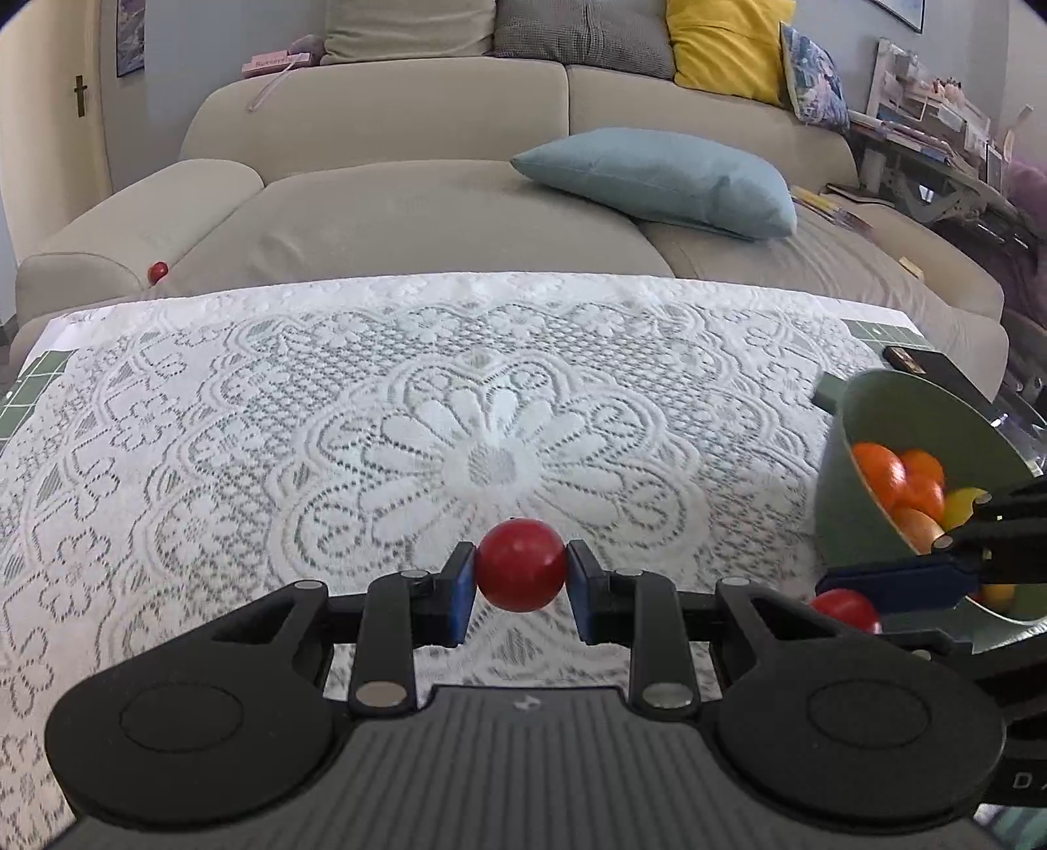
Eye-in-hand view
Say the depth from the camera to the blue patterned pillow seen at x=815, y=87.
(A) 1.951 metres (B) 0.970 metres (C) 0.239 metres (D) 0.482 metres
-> (B) 0.970 metres
